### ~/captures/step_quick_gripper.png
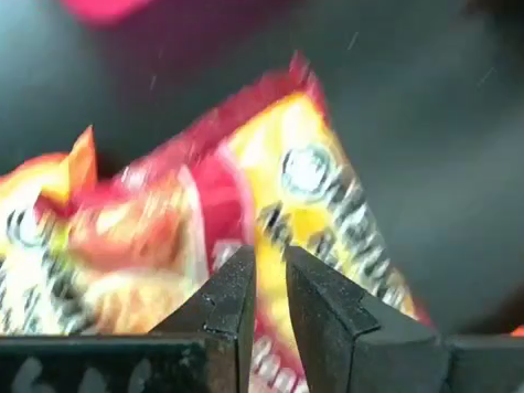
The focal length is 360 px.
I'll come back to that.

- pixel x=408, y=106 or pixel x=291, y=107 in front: pixel x=291, y=107
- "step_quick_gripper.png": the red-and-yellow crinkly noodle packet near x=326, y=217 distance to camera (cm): 11.9
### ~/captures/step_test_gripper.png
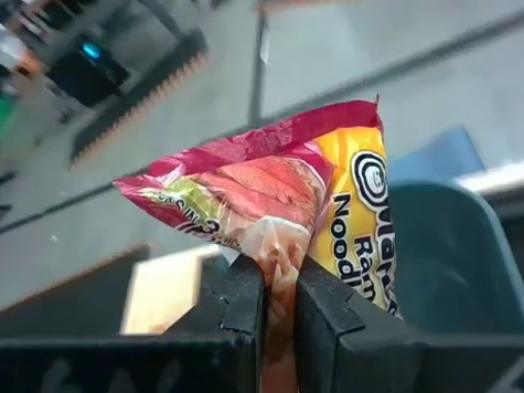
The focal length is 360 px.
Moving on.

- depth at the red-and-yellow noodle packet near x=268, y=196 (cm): 10.6
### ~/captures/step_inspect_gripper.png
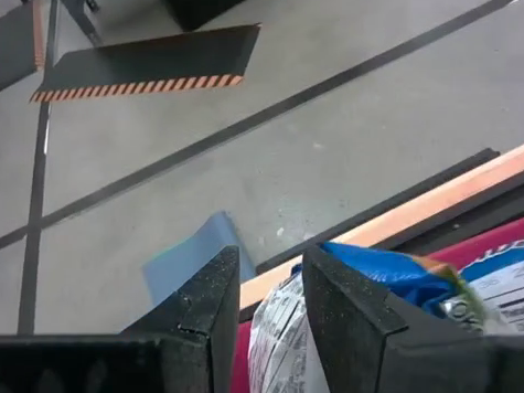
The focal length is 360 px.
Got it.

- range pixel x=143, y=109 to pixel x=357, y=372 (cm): 192.2
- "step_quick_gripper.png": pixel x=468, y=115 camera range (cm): 17.3
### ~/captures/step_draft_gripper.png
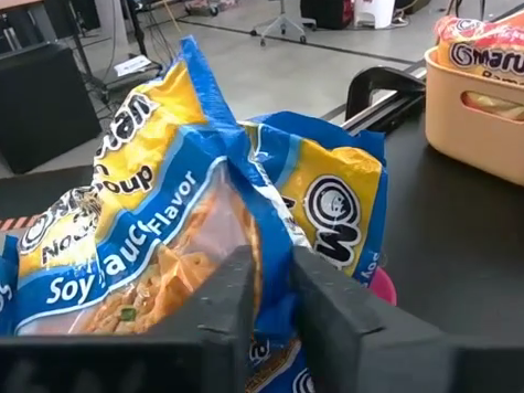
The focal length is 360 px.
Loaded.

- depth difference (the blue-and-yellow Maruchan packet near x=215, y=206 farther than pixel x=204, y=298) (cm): 3.6
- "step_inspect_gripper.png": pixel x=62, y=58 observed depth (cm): 240.2
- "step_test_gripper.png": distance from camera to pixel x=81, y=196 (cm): 252.1
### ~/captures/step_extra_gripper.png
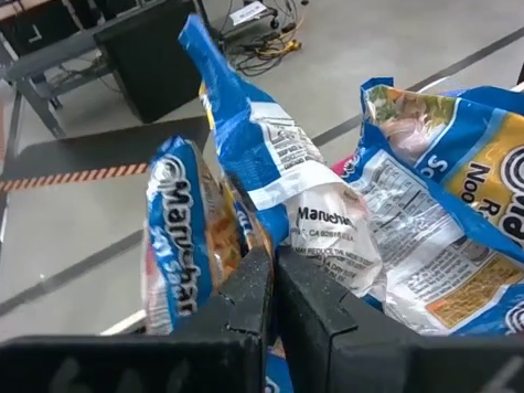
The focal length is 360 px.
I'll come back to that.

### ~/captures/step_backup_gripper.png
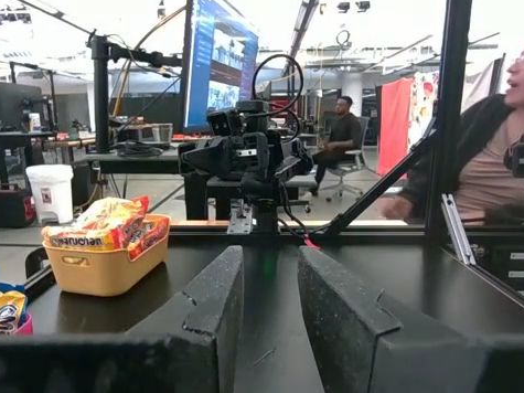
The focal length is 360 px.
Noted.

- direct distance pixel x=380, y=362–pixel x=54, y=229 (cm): 55.2
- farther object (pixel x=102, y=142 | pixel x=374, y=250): pixel x=102, y=142
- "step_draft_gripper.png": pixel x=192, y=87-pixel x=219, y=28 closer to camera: pixel x=192, y=87
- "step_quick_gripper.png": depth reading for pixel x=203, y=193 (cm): 11.8
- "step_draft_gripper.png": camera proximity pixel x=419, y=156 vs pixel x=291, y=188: pixel x=291, y=188
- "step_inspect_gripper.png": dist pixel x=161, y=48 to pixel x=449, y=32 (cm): 150.1
